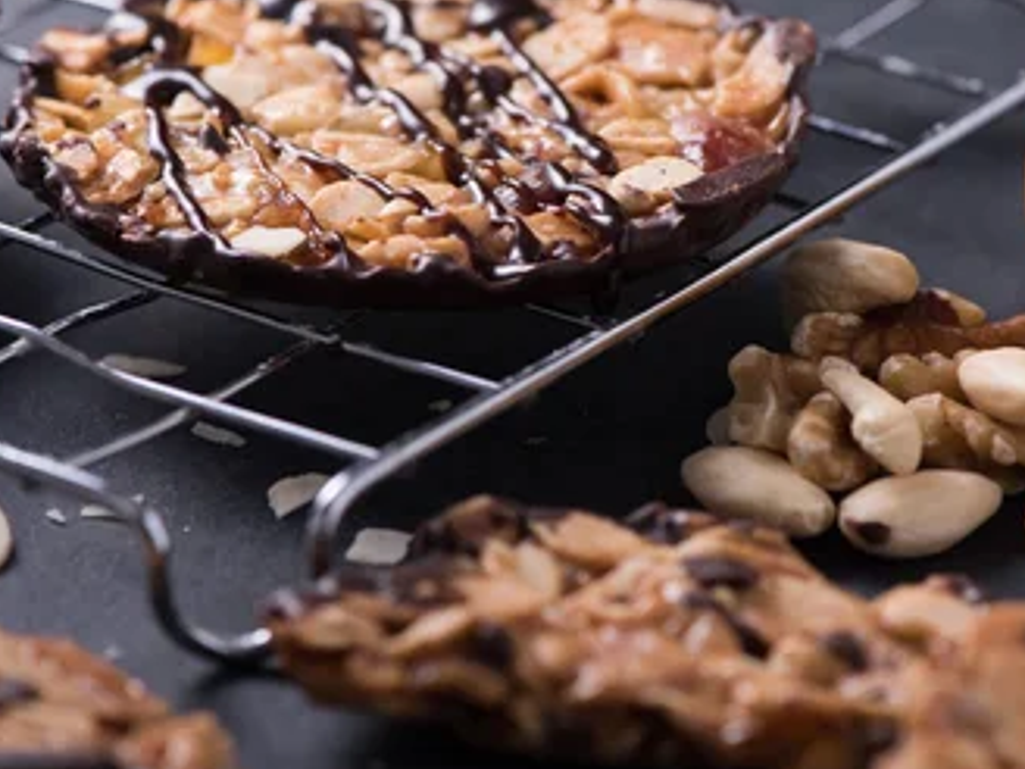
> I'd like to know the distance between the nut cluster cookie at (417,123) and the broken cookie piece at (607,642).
92mm
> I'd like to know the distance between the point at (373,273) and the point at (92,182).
38mm
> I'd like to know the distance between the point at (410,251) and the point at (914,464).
56mm
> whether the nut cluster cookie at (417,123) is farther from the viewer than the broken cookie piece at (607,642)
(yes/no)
Yes
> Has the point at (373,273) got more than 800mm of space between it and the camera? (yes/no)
No
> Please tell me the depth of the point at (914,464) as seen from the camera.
433mm
